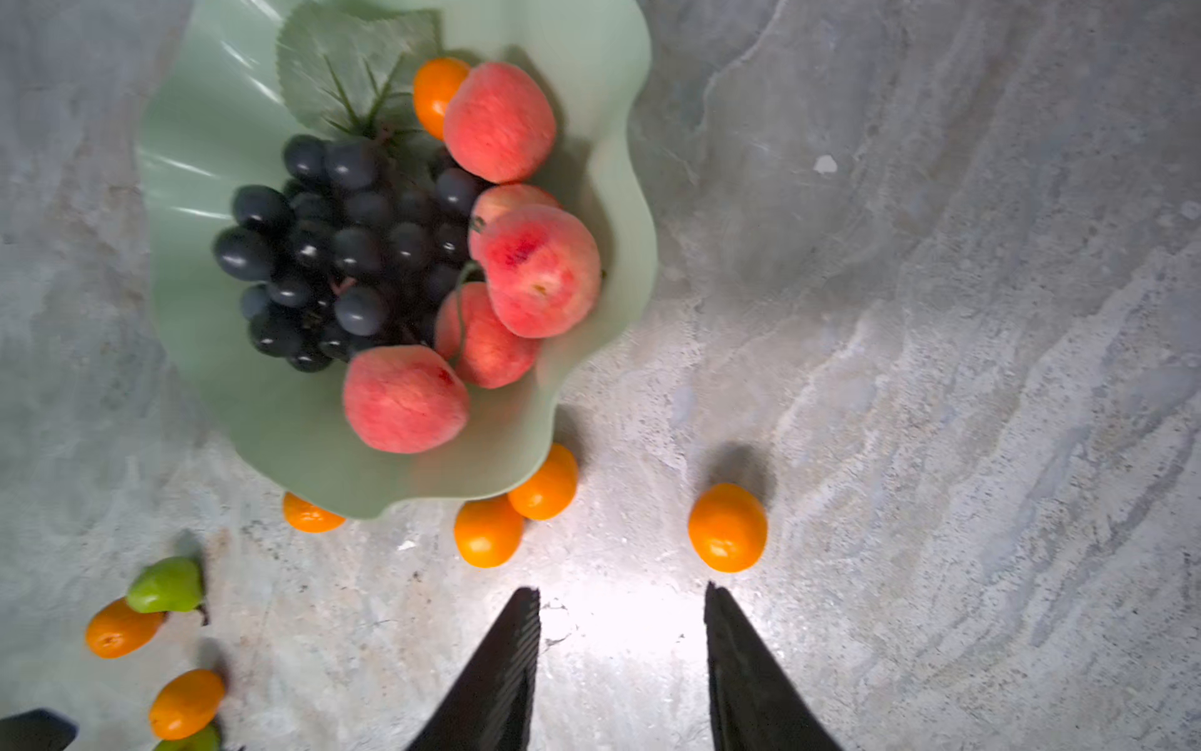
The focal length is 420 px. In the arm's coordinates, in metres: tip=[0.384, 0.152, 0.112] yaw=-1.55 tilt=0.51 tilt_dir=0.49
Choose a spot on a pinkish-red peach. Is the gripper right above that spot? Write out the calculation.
Pinkish-red peach: pixel (402, 389)
Spot straight below the gripper: (668, 481)
Error right in the image ≈ -0.077 m
Error up in the image ≈ 0.044 m
Image right, in the arm's axes = (cos(yaw), sin(yaw)) = (cos(-1.55), sin(-1.55)) = (0.021, -1.000)
Image up, in the arm's axes = (-sin(yaw), cos(yaw)) = (1.000, 0.021)
Move = error right × image right + error up × image up = -0.077 × (0.021, -1.000) + 0.044 × (1.000, 0.021) = (0.042, 0.078) m
Goal = tip + move = (0.384, 0.152) + (0.042, 0.078) = (0.426, 0.230) m
Length of the move = √(0.042² + 0.078²) = 0.089 m
Lined up (within 0.02 m)? 0.089 ≥ 0.02, so no
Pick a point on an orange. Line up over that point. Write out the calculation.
Orange: pixel (727, 522)
Spot straight below the gripper: (668, 481)
Error right in the image ≈ 0.026 m
Error up in the image ≈ -0.007 m
Image right, in the arm's axes = (cos(yaw), sin(yaw)) = (cos(-1.55), sin(-1.55)) = (0.021, -1.000)
Image up, in the arm's axes = (-sin(yaw), cos(yaw)) = (1.000, 0.021)
Move = error right × image right + error up × image up = 0.026 × (0.021, -1.000) + (-0.007) × (1.000, 0.021) = (-0.006, -0.026) m
Goal = tip + move = (0.384, 0.152) + (-0.006, -0.026) = (0.378, 0.126) m
Length of the move = √((-0.006)² + (-0.026)²) = 0.027 m
Already lined up (within 0.02 m)? 0.027 ≥ 0.02, so no
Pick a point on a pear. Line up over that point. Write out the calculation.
Pear: pixel (169, 587)
Spot straight below the gripper: (668, 481)
Error right in the image ≈ -0.298 m
Error up in the image ≈ -0.073 m
Image right, in the arm's axes = (cos(yaw), sin(yaw)) = (cos(-1.55), sin(-1.55)) = (0.021, -1.000)
Image up, in the arm's axes = (-sin(yaw), cos(yaw)) = (1.000, 0.021)
Move = error right × image right + error up × image up = -0.298 × (0.021, -1.000) + (-0.073) × (1.000, 0.021) = (-0.079, 0.296) m
Goal = tip + move = (0.384, 0.152) + (-0.079, 0.296) = (0.305, 0.448) m
Length of the move = √((-0.079)² + 0.296²) = 0.306 m
Already lined up (within 0.02 m)? 0.306 ≥ 0.02, so no
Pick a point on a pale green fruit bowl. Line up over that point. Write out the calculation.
Pale green fruit bowl: pixel (219, 123)
Spot straight below the gripper: (668, 481)
Error right in the image ≈ -0.194 m
Error up in the image ≈ 0.152 m
Image right, in the arm's axes = (cos(yaw), sin(yaw)) = (cos(-1.55), sin(-1.55)) = (0.021, -1.000)
Image up, in the arm's axes = (-sin(yaw), cos(yaw)) = (1.000, 0.021)
Move = error right × image right + error up × image up = -0.194 × (0.021, -1.000) + 0.152 × (1.000, 0.021) = (0.148, 0.197) m
Goal = tip + move = (0.384, 0.152) + (0.148, 0.197) = (0.532, 0.349) m
Length of the move = √(0.148² + 0.197²) = 0.246 m
Already lined up (within 0.02 m)? 0.246 ≥ 0.02, so no
